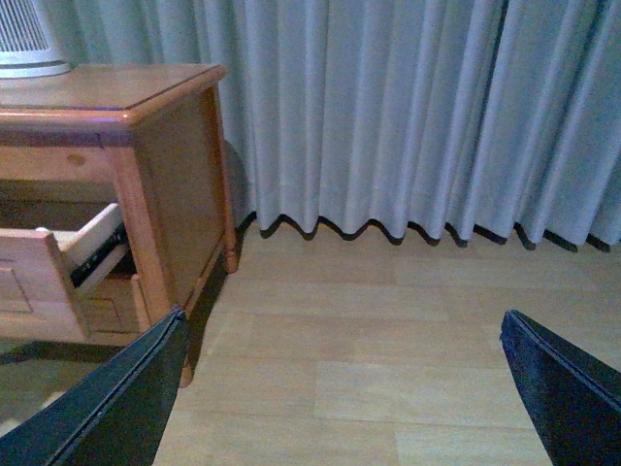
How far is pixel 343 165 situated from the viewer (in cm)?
103.6

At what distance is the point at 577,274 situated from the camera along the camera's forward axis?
1.019 meters

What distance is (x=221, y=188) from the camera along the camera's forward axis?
832mm

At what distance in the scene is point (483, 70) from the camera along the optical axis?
88.3 centimetres

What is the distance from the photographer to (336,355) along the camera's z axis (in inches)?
30.72

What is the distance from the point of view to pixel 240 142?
1.003 meters

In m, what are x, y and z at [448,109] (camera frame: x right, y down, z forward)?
(0.335, -0.312, 0.934)

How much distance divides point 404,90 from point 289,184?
378mm

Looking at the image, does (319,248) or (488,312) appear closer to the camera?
(488,312)

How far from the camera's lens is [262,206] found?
1066 millimetres

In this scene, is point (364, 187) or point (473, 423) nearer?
point (473, 423)

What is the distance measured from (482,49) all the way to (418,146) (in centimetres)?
24.9

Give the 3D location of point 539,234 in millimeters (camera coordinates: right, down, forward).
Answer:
(650, -9, 1088)

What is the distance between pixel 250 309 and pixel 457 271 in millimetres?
550

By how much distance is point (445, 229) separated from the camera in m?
1.204

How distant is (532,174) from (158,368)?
3.827ft

